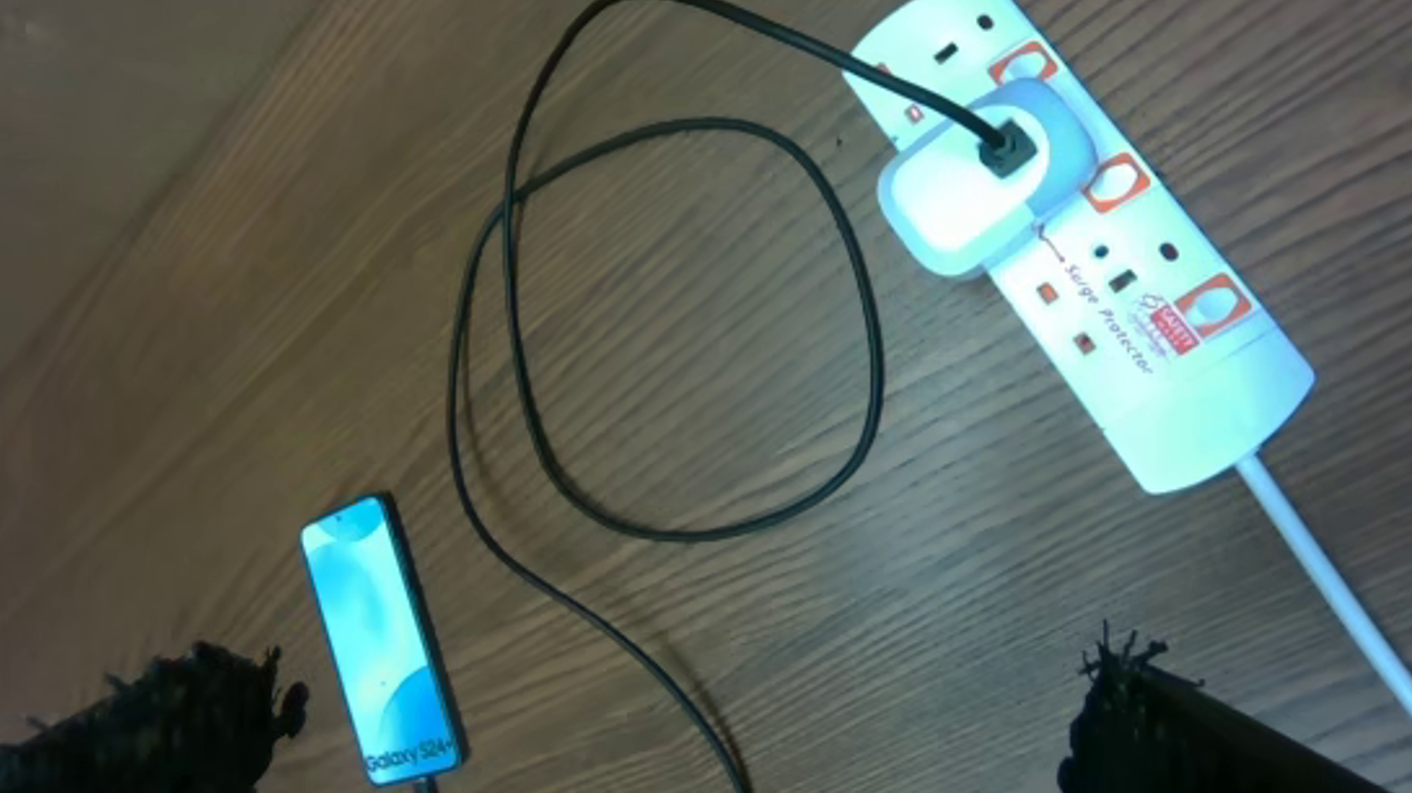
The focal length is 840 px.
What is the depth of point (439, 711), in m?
0.458
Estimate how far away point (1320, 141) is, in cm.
29.1
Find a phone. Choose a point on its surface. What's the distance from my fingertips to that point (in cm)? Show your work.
Where the fingertips would meet: pixel (679, 696), depth ≈ 9.5 cm
Phone: pixel (358, 558), depth ≈ 48.4 cm
Ahead = object depth - fingertip depth = 48.4 - 9.5 = 38.9 cm
Right of the fingertips ≈ -18.6 cm
Down from the fingertips ≈ 6.4 cm
Distance = sqrt(ahead^2 + right^2 + down^2) = sqrt(38.9^2 + (-18.6)^2 + 6.4^2) = 43.6 cm
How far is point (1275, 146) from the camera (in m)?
0.297
